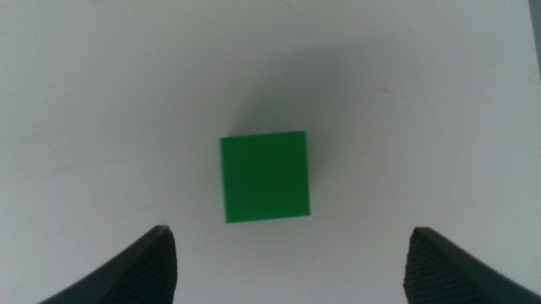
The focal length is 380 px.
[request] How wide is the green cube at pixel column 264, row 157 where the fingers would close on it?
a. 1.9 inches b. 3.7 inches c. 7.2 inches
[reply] a
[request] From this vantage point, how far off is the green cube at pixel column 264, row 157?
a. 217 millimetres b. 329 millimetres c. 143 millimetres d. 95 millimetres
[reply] a
